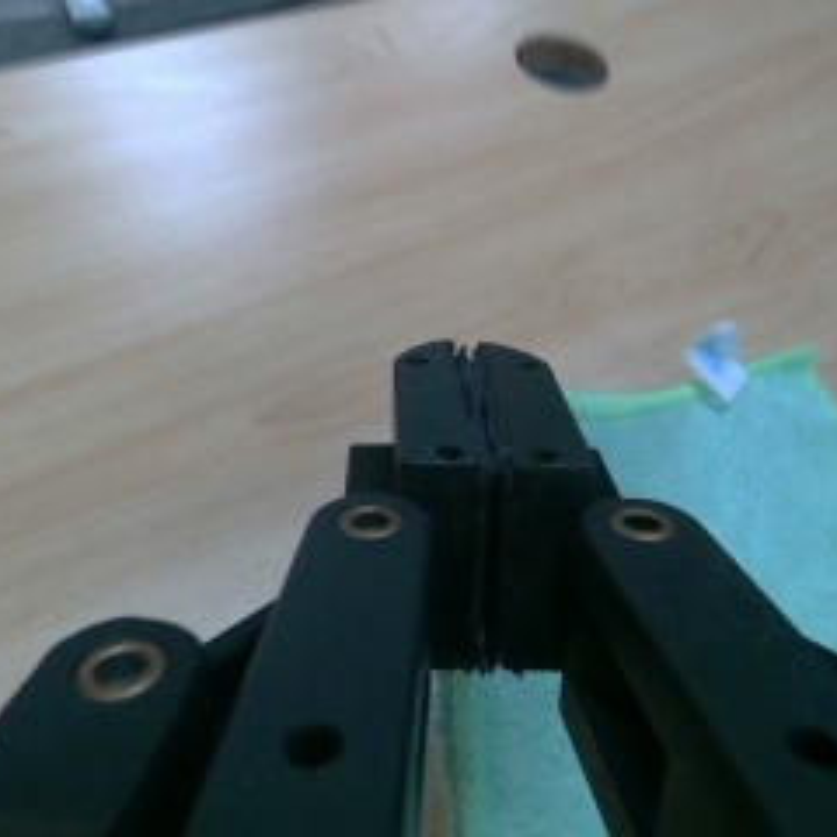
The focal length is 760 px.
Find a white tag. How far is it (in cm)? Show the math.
Location: (716, 364)
Edge pixels: (700, 335), (744, 380)
Size in pixels = √((744 - 700)² + (380 - 335)²) = 63 px
Physical size ≈ 2.3 cm
Depth = focal length × physical size / size in pixels = 760 × 2.3 / 63 = 27.7 cm
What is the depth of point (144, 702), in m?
0.057
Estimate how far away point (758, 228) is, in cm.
33.0
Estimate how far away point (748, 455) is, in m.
0.262
